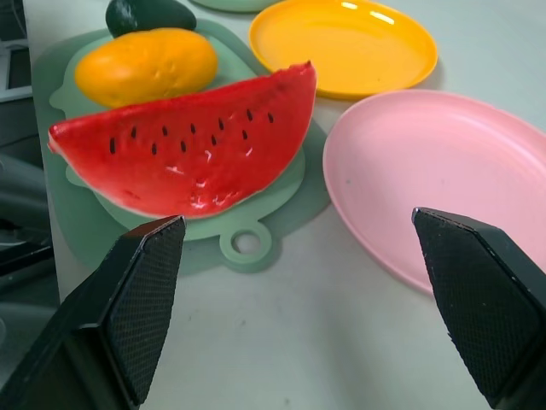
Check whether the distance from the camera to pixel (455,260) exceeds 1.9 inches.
Yes
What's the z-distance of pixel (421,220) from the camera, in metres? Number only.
0.098
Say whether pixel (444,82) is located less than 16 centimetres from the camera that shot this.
No
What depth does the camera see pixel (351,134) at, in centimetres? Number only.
26.9
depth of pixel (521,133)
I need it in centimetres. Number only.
27.3
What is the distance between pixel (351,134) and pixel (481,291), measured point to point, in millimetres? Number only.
213
